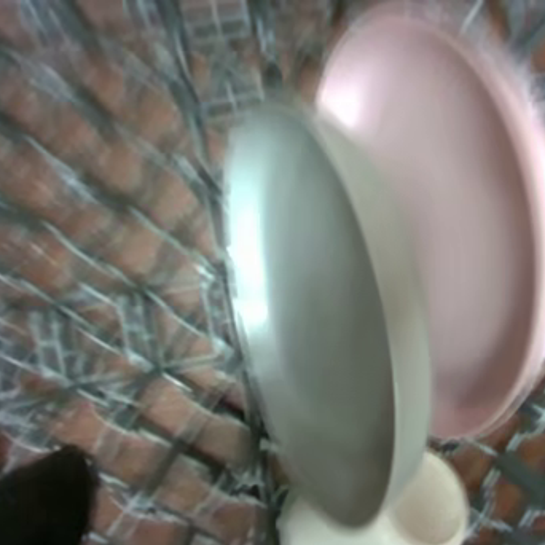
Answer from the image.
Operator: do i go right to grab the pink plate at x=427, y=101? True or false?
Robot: True.
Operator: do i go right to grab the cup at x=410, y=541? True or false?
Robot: True.
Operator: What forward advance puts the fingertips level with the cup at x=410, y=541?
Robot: Approximately 10cm.
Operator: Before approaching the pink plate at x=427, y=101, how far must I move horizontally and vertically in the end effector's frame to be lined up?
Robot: Right: 4cm; up: 5cm.
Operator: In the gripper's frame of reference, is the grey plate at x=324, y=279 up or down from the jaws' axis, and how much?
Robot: Down: 3cm.
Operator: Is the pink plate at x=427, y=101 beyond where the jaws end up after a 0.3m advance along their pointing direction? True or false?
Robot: False.
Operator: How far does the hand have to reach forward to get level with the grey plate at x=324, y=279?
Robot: Approximately 15cm.
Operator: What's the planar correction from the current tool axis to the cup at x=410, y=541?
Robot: Right: 4cm; down: 14cm.
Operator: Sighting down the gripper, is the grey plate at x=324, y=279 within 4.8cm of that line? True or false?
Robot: True.
